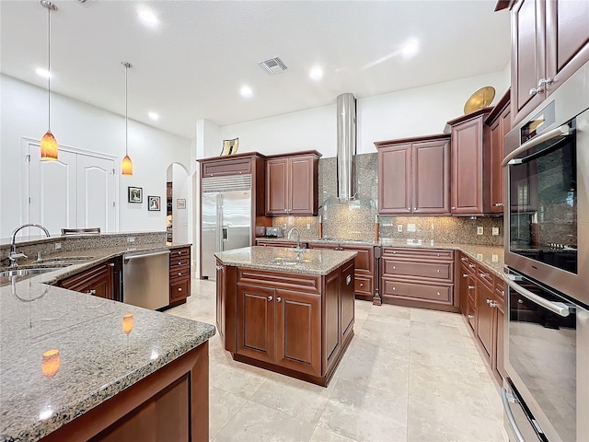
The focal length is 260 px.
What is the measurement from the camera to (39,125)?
14.3ft

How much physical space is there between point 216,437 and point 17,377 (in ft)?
4.42

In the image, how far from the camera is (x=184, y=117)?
5613 millimetres

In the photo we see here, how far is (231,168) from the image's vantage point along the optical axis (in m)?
5.16

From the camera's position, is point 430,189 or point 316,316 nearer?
point 316,316

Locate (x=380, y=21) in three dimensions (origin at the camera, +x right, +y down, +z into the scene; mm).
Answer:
(928, -2148, 2855)

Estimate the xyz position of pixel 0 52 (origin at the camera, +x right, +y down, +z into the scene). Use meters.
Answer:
(-3.79, -2.18, 3.42)

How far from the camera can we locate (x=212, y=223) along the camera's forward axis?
532 centimetres

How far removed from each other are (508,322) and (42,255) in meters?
3.85

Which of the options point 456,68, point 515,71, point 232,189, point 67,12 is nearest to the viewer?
point 515,71

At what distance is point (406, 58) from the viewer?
349 centimetres

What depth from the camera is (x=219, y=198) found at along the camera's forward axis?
5.25 meters

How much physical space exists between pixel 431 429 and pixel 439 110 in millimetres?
4198

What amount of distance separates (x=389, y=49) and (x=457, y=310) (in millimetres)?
3472

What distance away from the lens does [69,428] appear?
53cm

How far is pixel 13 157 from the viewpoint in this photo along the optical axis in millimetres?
4082

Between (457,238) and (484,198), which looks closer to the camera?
(484,198)

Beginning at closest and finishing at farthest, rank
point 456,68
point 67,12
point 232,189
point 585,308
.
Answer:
point 585,308 → point 67,12 → point 456,68 → point 232,189

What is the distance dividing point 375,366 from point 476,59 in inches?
157

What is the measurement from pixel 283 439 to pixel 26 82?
19.8 feet

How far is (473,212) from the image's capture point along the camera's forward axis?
129 inches

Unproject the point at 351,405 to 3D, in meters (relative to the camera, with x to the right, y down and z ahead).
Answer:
(0.39, 1.27, 1.82)

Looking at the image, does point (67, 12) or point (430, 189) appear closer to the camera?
point (67, 12)
